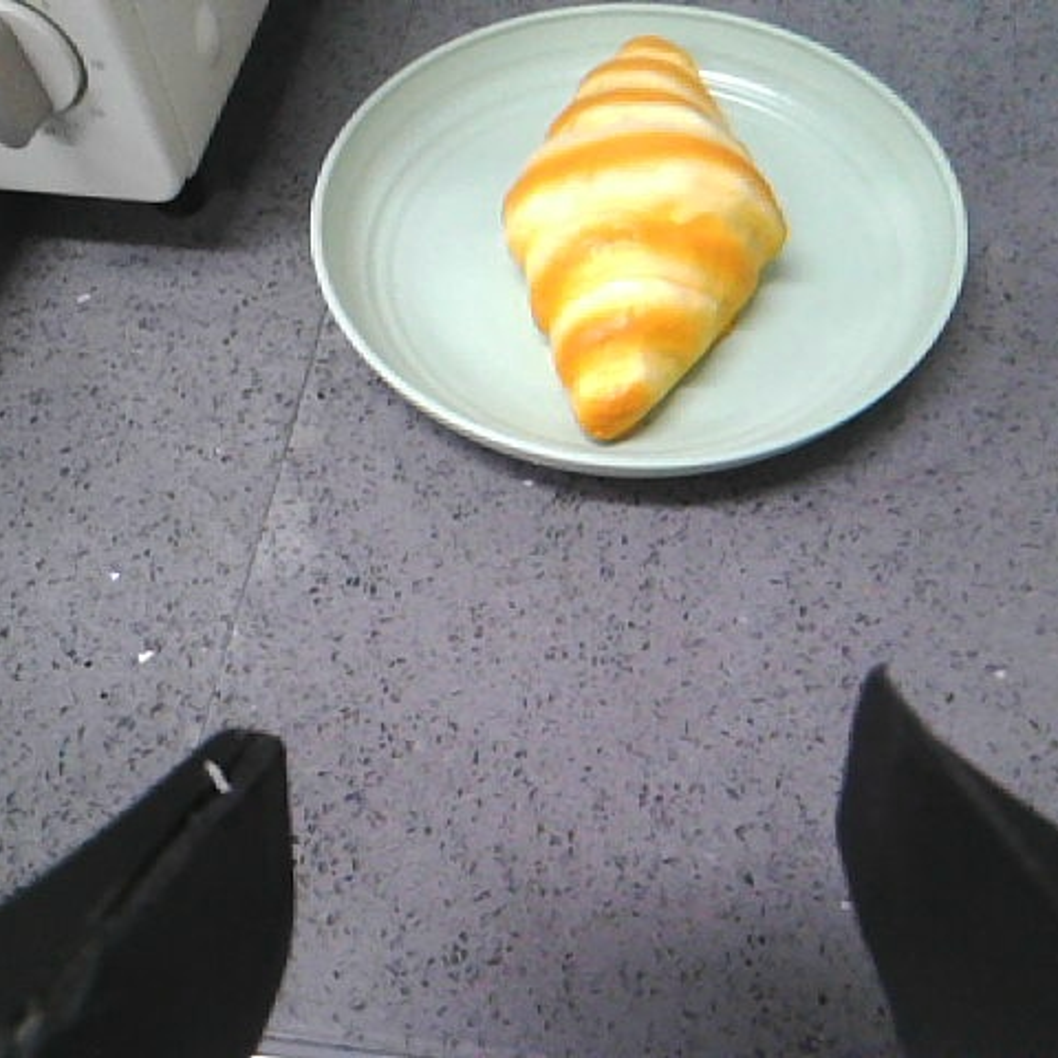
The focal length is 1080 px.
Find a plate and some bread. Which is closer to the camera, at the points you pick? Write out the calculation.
Plate: at (419, 276), depth ≈ 34.8 cm
Bread: at (644, 221), depth ≈ 30.2 cm
Comparison: 30.2 < 34.8
Closer to the camera: bread
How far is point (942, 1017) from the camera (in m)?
0.091
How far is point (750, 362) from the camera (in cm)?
32.6
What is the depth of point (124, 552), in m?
0.302
